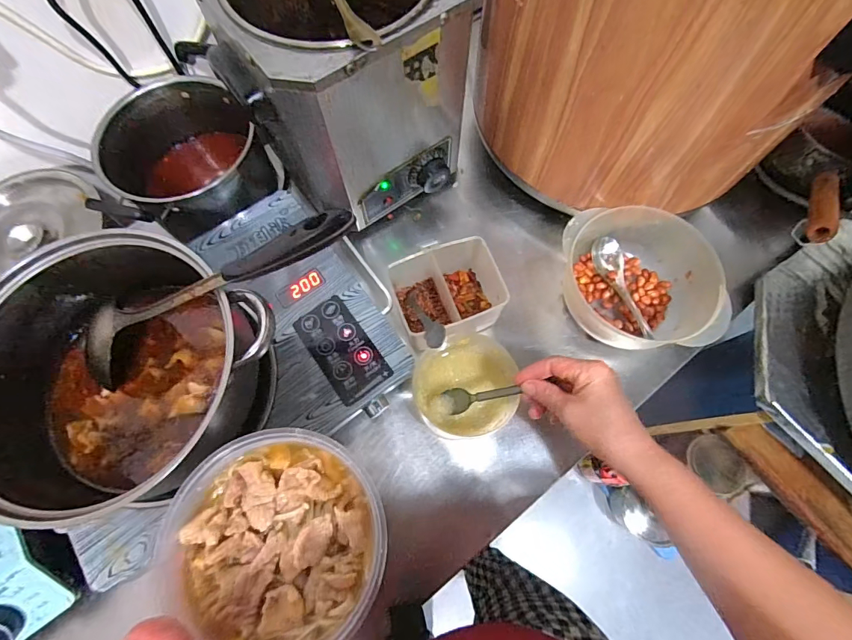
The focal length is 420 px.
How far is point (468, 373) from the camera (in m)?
0.448
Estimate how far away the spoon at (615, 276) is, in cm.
49.8
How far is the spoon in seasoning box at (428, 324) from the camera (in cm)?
45.7
